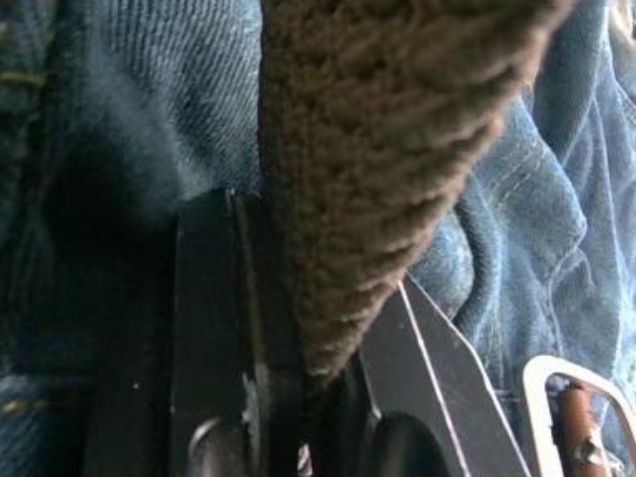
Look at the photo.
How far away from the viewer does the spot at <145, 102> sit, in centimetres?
It's roughly 7.9 centimetres from the lens.
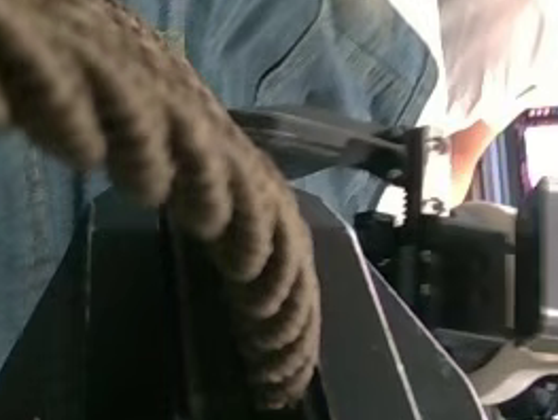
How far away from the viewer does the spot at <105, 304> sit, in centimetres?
It's roughly 6.7 centimetres from the lens.
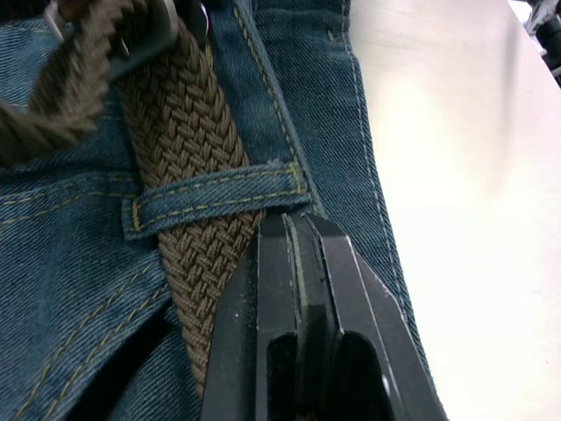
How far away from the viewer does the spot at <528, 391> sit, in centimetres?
It's roughly 10.9 centimetres from the lens.
